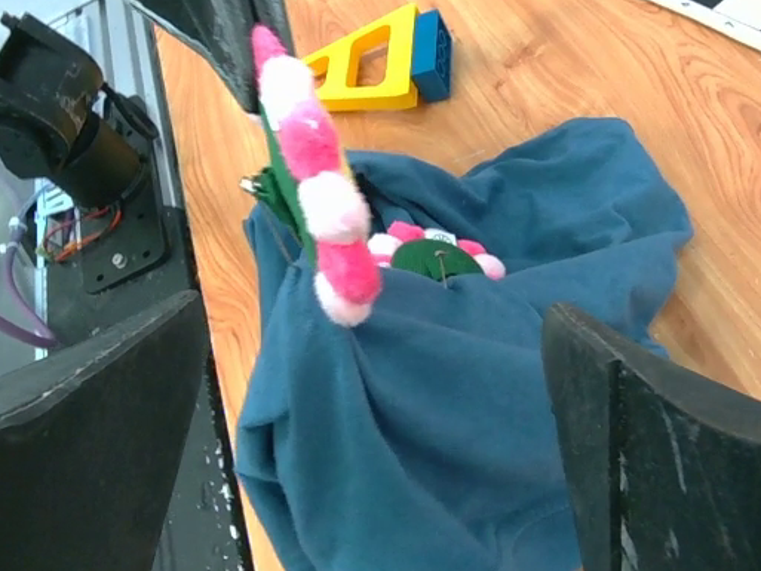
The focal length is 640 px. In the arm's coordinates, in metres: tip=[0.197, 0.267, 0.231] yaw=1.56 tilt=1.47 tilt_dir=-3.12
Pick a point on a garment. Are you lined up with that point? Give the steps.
Garment: at (419, 444)
Going straight down, the gripper lands at: (371, 309)
Error right in the image ≈ -0.013 m, ignoring height (the point only appears right of the landing spot because of the viewpoint)
Error up in the image ≈ -0.006 m
Image right, in the arm's axes = (cos(yaw), sin(yaw)) = (cos(1.56), sin(1.56)) = (0.011, 1.000)
Image up, in the arm's axes = (-sin(yaw), cos(yaw)) = (-1.000, 0.011)
Move = error right × image right + error up × image up = -0.013 × (0.011, 1.000) + (-0.006) × (-1.000, 0.011) = (0.006, -0.013) m
Target = tip + move = (0.197, 0.267) + (0.006, -0.013) = (0.203, 0.254) m
Length of the move = √(0.006² + (-0.013)²) = 0.014 m
Lined up (within 0.02 m)? 0.014 < 0.02, so yes
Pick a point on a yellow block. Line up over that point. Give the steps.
Yellow block: at (344, 95)
Going straight down, the gripper lands at: (371, 309)
Error right in the image ≈ -0.090 m
Error up in the image ≈ 0.281 m
Image right, in the arm's axes = (cos(yaw), sin(yaw)) = (cos(1.56), sin(1.56)) = (0.011, 1.000)
Image up, in the arm's axes = (-sin(yaw), cos(yaw)) = (-1.000, 0.011)
Move = error right × image right + error up × image up = -0.090 × (0.011, 1.000) + 0.281 × (-1.000, 0.011) = (-0.282, -0.087) m
Target = tip + move = (0.197, 0.267) + (-0.282, -0.087) = (-0.085, 0.180) m
Length of the move = √((-0.282)² + (-0.087)²) = 0.295 m
Lined up before moving (within 0.02 m)? 0.295 ≥ 0.02, so no
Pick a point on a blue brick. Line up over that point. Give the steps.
Blue brick: at (432, 42)
Going straight down, the gripper lands at: (371, 309)
Error right in the image ≈ -0.020 m, ignoring height (the point only appears right of the landing spot because of the viewpoint)
Error up in the image ≈ 0.306 m
Image right, in the arm's axes = (cos(yaw), sin(yaw)) = (cos(1.56), sin(1.56)) = (0.011, 1.000)
Image up, in the arm's axes = (-sin(yaw), cos(yaw)) = (-1.000, 0.011)
Move = error right × image right + error up × image up = -0.020 × (0.011, 1.000) + 0.306 × (-1.000, 0.011) = (-0.306, -0.017) m
Target = tip + move = (0.197, 0.267) + (-0.306, -0.017) = (-0.109, 0.250) m
Length of the move = √((-0.306)² + (-0.017)²) = 0.306 m
Lined up before moving (within 0.02 m)? 0.306 ≥ 0.02, so no
